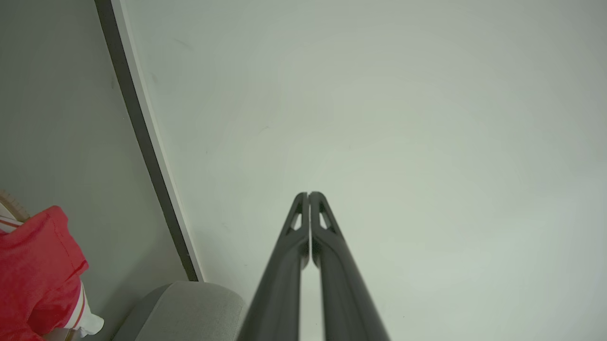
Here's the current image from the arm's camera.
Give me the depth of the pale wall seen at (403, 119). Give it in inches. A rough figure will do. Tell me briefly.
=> Around 24 in.
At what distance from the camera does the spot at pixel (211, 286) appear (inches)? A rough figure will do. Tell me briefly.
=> Estimated at 27 in.
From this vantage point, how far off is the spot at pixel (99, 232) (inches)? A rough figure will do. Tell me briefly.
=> 22 in from the camera.
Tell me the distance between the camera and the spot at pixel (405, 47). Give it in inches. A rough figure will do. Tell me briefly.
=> Depth: 21 in.
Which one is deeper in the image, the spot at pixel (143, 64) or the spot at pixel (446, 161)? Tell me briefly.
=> The spot at pixel (446, 161).
